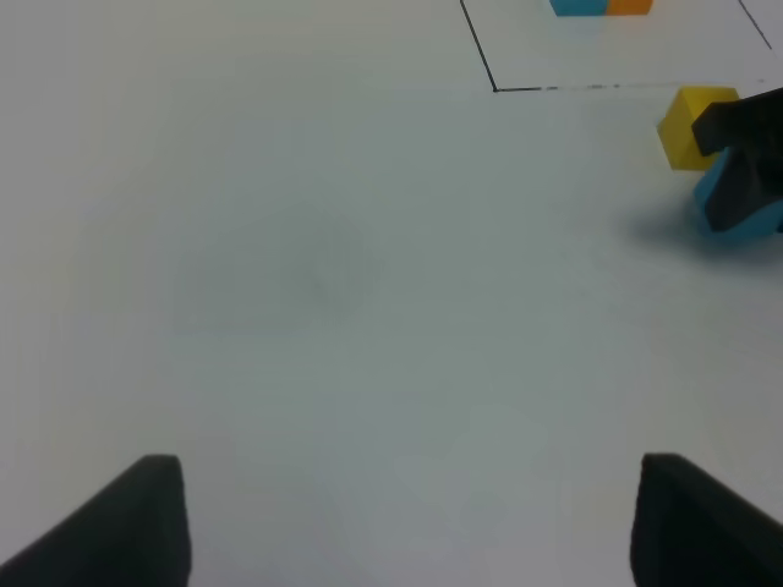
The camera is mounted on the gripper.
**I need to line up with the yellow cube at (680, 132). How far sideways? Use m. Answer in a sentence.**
The left/right gap between the gripper fingers and the yellow cube at (680, 132) measures 0.186 metres to the right.

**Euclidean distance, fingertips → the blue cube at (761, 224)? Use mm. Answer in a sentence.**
The Euclidean distance from the gripper fingertips to the blue cube at (761, 224) is 384 millimetres.

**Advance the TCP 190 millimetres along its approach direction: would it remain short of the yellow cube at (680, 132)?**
Yes.

